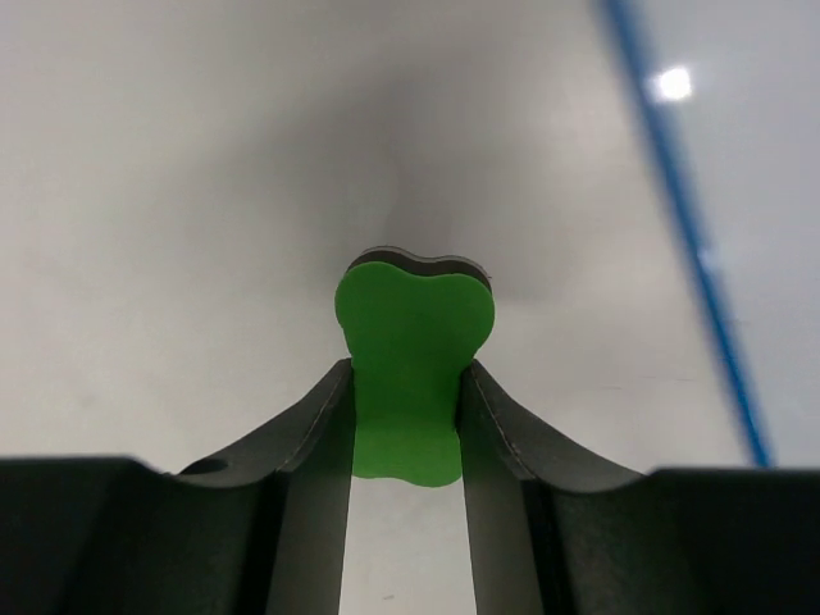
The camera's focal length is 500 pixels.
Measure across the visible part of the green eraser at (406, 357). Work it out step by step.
Real size: about 6.9 cm
Opposite edges: (390, 476), (421, 258)
Apparent size = sqrt((421 - 390)^2 + (476 - 258)^2) = 220 px
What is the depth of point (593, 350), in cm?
18.1
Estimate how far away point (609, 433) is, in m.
0.194
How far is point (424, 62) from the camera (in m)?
0.151
